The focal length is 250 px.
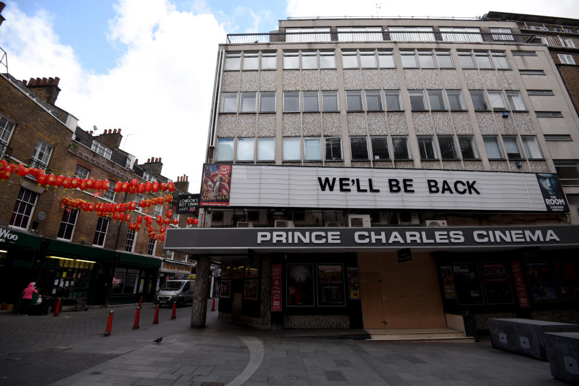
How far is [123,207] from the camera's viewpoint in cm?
1223

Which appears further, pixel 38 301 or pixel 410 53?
pixel 410 53

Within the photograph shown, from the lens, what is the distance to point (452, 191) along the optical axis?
12.6 metres

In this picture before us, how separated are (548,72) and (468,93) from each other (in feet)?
20.9

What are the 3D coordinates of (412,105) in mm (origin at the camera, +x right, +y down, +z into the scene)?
(7595, -5404, 15484)

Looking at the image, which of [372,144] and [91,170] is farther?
[91,170]

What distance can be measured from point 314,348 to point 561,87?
2183 centimetres

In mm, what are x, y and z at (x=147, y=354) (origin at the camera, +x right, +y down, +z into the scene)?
(-4133, 4712, 7316)

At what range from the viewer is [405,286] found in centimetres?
1233

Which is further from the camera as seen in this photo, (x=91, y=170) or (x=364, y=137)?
(x=91, y=170)

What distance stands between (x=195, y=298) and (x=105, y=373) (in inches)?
242

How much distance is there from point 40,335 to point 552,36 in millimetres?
35738

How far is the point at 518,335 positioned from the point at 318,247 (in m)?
7.01

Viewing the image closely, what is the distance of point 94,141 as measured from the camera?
70.3 ft

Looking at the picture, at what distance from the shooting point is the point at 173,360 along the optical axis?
6.88 m

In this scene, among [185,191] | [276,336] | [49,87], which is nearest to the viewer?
[276,336]

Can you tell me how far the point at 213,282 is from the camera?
36844 mm

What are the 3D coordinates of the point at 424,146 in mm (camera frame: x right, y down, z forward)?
(7748, -2652, 14453)

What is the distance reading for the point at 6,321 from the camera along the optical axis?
37.3 feet

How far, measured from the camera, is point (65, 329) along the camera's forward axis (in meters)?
10.8

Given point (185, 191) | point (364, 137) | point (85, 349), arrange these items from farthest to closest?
point (185, 191)
point (364, 137)
point (85, 349)

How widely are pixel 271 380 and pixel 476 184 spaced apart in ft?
43.0

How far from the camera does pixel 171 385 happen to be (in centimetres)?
538
